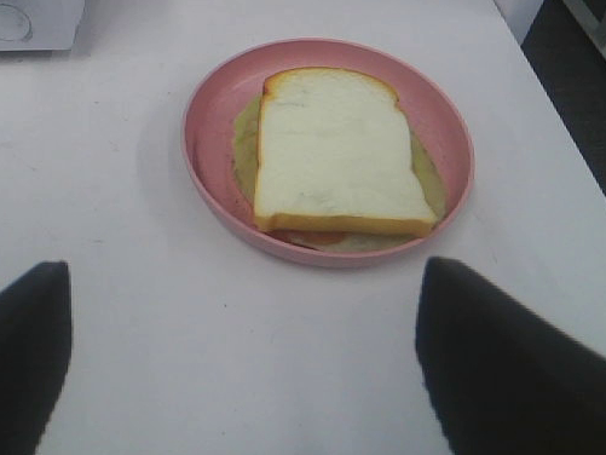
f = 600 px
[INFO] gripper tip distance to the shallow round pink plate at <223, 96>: 368 millimeters
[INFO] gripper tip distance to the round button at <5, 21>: 424 millimeters
